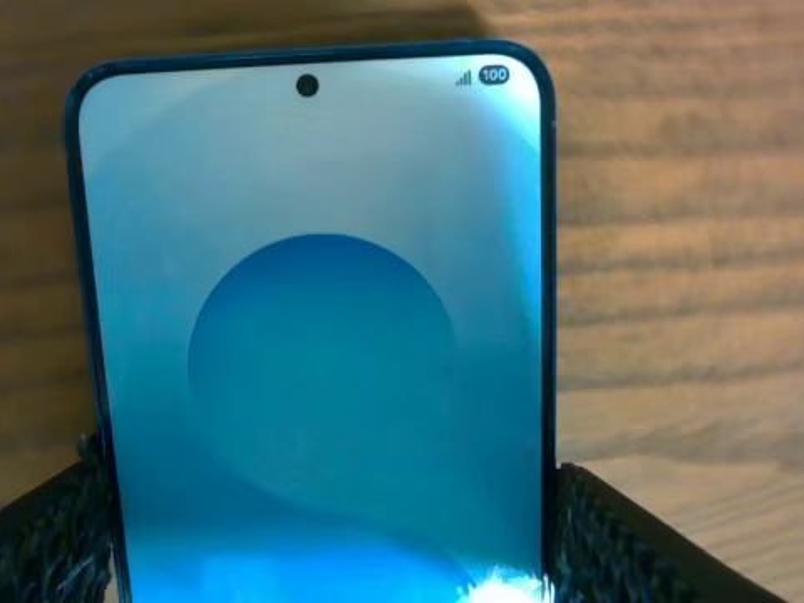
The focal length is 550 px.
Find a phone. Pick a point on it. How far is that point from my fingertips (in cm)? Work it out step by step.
Where the fingertips would meet: at (332, 494), depth ≈ 9.5 cm
Phone: at (312, 185), depth ≈ 8.6 cm
Ahead = object depth - fingertip depth = 8.6 - 9.5 = -0.9 cm
Right of the fingertips ≈ -0.3 cm
Down from the fingertips ≈ -5.2 cm
Distance = √(ahead² + right² + down²) = √((-0.9)² + (-0.3)² + (-5.2)²) = 5.3 cm
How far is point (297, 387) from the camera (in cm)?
9.0
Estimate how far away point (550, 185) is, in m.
0.090
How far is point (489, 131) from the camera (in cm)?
8.7
